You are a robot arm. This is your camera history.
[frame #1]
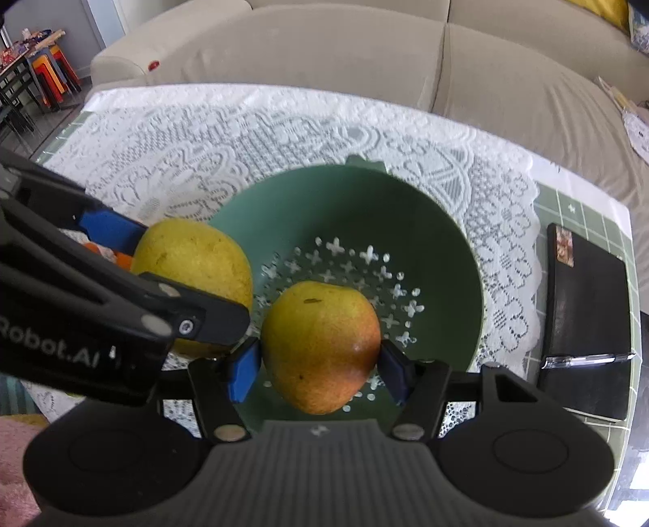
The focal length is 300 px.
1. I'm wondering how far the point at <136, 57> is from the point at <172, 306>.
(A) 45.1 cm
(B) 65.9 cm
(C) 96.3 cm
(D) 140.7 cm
(C) 96.3 cm
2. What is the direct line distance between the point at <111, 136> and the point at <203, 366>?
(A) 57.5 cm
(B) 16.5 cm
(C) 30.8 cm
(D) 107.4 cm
(A) 57.5 cm
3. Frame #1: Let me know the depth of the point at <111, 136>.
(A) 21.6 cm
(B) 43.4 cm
(B) 43.4 cm
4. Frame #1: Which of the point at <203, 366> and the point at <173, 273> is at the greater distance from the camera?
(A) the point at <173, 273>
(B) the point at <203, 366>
(A) the point at <173, 273>
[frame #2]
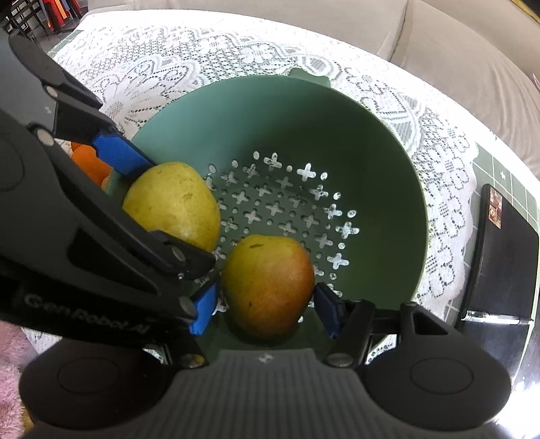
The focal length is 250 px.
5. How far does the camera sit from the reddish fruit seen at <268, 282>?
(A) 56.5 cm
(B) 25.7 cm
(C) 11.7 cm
(C) 11.7 cm
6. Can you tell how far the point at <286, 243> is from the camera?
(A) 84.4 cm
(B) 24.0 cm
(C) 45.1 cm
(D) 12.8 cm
(D) 12.8 cm
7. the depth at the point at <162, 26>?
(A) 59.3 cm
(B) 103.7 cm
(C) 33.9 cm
(C) 33.9 cm
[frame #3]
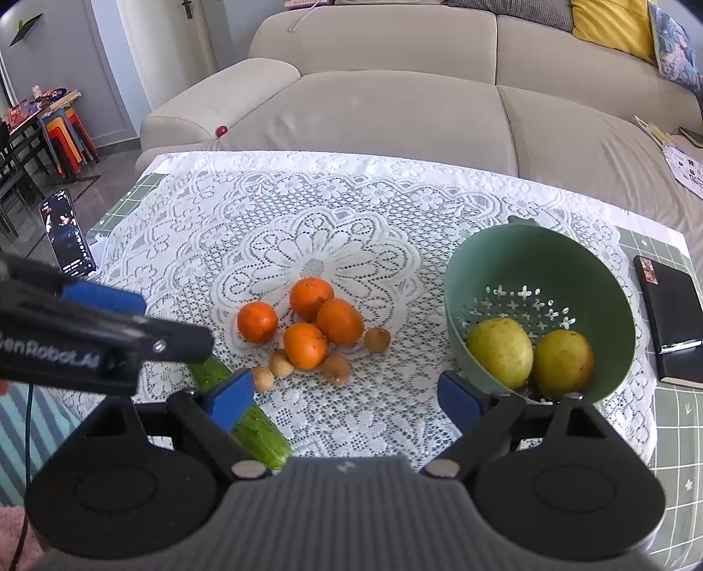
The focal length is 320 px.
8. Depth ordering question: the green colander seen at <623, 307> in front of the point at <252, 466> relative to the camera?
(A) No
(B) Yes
(A) No
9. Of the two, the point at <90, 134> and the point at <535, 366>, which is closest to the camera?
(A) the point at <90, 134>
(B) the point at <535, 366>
(B) the point at <535, 366>
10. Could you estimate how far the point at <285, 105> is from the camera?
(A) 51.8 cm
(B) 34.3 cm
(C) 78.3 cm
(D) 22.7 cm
(C) 78.3 cm
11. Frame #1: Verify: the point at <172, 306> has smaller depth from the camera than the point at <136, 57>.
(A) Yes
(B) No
(A) Yes
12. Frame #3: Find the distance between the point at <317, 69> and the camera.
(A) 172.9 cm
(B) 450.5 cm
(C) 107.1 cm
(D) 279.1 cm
(C) 107.1 cm
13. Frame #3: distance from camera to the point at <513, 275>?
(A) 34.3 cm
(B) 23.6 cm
(A) 34.3 cm
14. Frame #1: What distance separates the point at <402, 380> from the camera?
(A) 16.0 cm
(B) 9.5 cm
(B) 9.5 cm
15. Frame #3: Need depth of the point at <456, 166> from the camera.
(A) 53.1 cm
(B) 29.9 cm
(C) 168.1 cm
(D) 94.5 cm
(A) 53.1 cm
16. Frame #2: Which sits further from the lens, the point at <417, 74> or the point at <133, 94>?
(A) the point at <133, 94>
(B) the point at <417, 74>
(B) the point at <417, 74>
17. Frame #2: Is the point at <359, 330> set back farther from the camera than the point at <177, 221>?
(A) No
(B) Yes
(A) No
